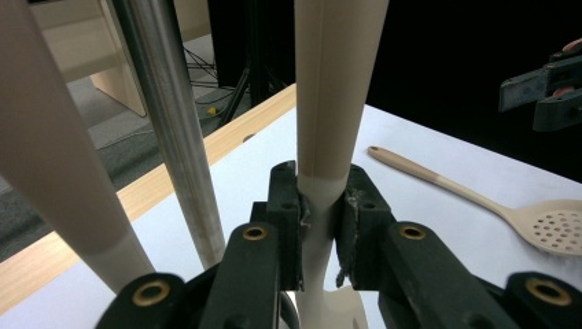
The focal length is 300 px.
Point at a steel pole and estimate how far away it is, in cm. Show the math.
Location: (170, 124)
Edge pixels: (155, 135), (198, 121)
Size in the image = sqrt((198 - 155)^2 + (135 - 121)^2) = 45 px
True size ≈ 1.8 cm
Depth = focal length * true size / size in the image = 300 * 1.8 / 45 = 12.0 cm
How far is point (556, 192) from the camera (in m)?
0.454
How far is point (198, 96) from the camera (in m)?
1.908
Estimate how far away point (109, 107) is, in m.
1.837
